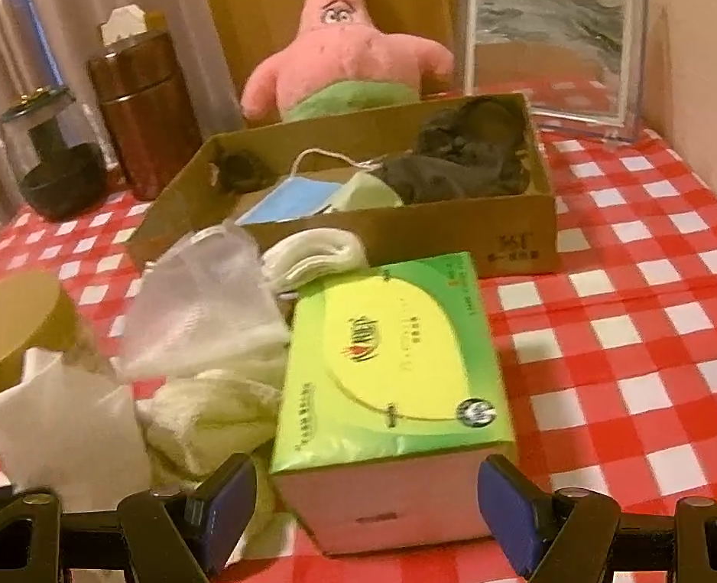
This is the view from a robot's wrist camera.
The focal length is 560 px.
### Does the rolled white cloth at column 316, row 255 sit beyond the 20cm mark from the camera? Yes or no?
yes

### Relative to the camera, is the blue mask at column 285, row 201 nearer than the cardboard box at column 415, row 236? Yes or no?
no

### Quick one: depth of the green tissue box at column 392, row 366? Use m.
Roughly 0.246m.

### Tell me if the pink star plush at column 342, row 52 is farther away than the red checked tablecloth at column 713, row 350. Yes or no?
yes

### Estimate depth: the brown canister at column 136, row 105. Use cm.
That's 60.6cm.

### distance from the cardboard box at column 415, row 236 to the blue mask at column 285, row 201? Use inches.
It's about 8.2in.

